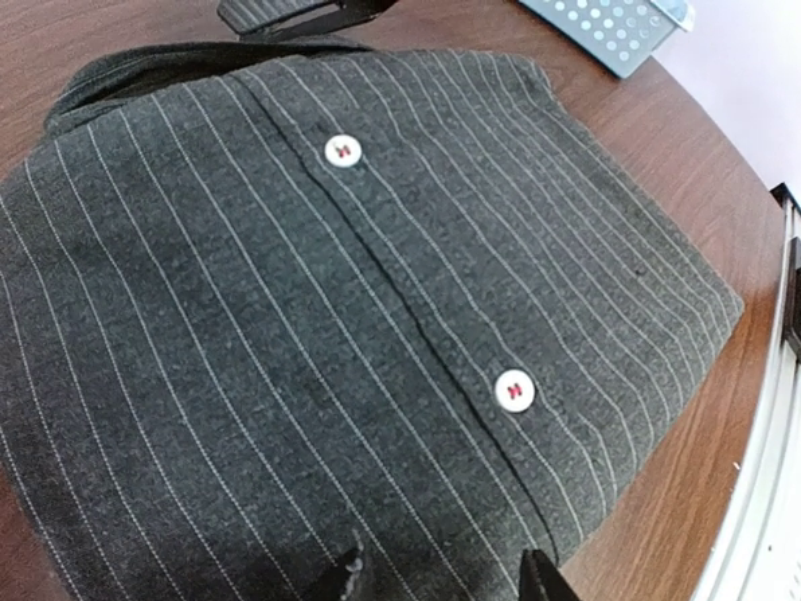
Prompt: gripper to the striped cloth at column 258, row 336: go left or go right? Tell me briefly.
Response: Left!

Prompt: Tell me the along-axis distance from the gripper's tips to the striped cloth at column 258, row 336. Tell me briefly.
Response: 0.032 m or so.

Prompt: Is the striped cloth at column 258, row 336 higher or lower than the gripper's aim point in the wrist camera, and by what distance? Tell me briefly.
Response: Around 0.043 m up, I think.

